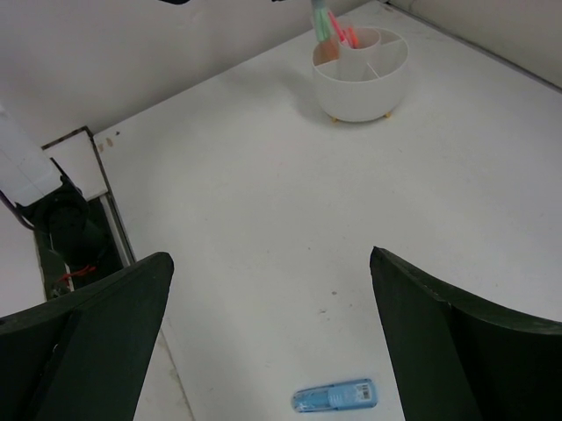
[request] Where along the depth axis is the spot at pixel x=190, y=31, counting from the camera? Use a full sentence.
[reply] The depth of the spot at pixel x=190, y=31 is 0.669 m.
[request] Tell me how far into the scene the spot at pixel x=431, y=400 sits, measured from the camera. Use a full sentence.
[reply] The camera is separated from the spot at pixel x=431, y=400 by 0.089 m.
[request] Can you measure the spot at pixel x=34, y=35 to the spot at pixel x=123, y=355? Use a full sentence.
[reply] In the real scene, the spot at pixel x=34, y=35 and the spot at pixel x=123, y=355 are separated by 0.657 m, point to point.
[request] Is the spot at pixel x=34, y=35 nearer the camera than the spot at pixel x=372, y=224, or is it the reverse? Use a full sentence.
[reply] Looking at the spot at pixel x=34, y=35 and the spot at pixel x=372, y=224, what sits nearer the lens is the spot at pixel x=372, y=224.
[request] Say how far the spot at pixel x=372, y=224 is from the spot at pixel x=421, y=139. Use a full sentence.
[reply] As the crow flies, the spot at pixel x=372, y=224 to the spot at pixel x=421, y=139 is 0.176 m.
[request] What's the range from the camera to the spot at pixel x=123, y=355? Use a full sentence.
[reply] The spot at pixel x=123, y=355 is at a depth of 0.105 m.
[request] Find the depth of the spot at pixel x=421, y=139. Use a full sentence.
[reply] The spot at pixel x=421, y=139 has a depth from the camera of 0.539 m.
